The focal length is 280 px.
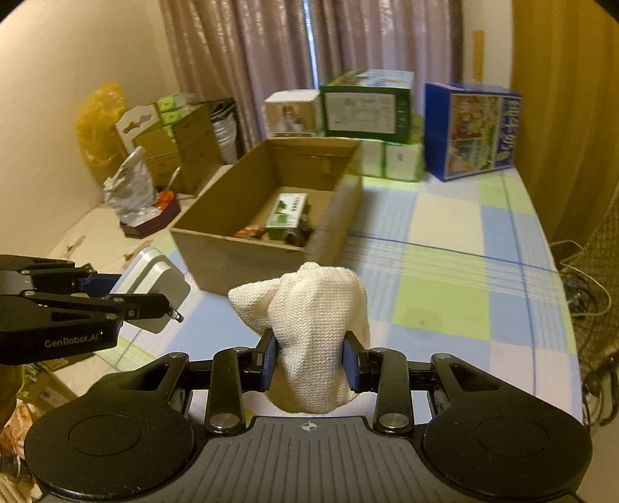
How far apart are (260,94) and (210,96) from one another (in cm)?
42.7

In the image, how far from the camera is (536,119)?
1.798 feet

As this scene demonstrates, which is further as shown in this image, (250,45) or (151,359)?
(250,45)

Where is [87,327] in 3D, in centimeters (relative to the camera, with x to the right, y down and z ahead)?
(-11.3, 3.0, 11.4)

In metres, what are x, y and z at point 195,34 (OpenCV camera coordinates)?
(-0.746, -1.543, 1.339)

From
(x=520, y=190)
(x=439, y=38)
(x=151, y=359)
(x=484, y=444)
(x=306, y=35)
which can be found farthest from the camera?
(x=306, y=35)

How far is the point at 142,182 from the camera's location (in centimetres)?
113.2

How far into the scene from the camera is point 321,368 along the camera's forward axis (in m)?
0.127

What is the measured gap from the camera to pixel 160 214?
1096mm

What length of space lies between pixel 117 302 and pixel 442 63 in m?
1.669

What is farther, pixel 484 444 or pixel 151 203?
pixel 151 203

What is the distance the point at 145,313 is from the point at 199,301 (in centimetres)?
28.1

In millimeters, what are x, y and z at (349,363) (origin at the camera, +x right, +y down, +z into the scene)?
(16, 39, 111)

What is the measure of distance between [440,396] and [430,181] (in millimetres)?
658

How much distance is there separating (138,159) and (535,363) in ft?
4.802

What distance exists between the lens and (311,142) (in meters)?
0.560

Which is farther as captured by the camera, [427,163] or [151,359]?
[427,163]

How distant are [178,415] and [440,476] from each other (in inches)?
2.22

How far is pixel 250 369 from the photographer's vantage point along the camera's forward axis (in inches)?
3.70

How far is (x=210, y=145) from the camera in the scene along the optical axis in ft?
4.735

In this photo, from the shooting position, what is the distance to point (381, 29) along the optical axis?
107.6 cm

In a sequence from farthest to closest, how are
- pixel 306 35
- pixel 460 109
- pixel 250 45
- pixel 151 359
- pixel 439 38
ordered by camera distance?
1. pixel 250 45
2. pixel 306 35
3. pixel 439 38
4. pixel 460 109
5. pixel 151 359

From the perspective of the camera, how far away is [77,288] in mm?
169
